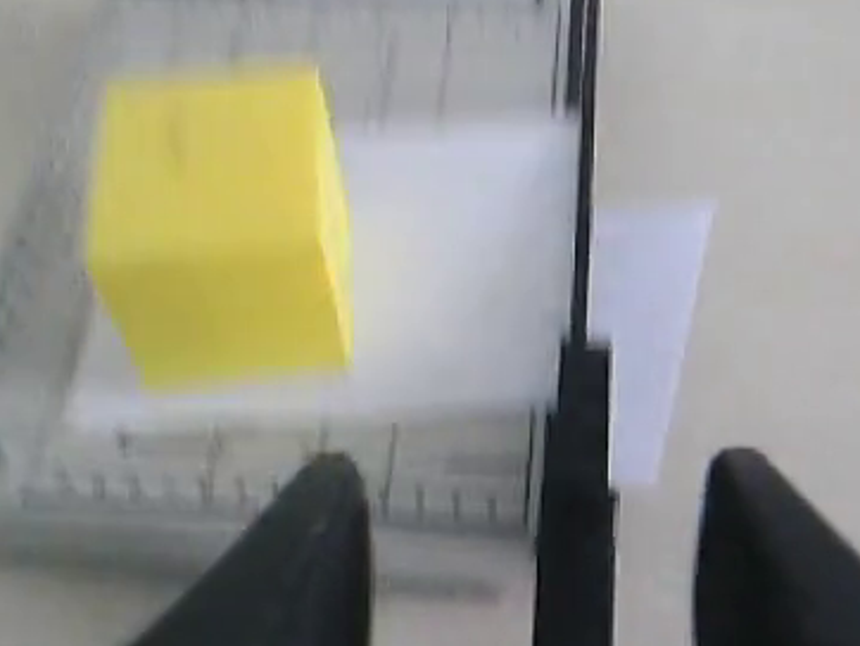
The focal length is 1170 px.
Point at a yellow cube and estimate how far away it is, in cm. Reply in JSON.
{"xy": [219, 217], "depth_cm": 30.3}
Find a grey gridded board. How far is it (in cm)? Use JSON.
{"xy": [414, 39], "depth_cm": 42.5}
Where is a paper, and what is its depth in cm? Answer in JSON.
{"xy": [647, 248], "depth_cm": 41.5}
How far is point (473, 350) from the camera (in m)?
0.35
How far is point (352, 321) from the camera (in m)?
0.36
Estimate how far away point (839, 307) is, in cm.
39.9
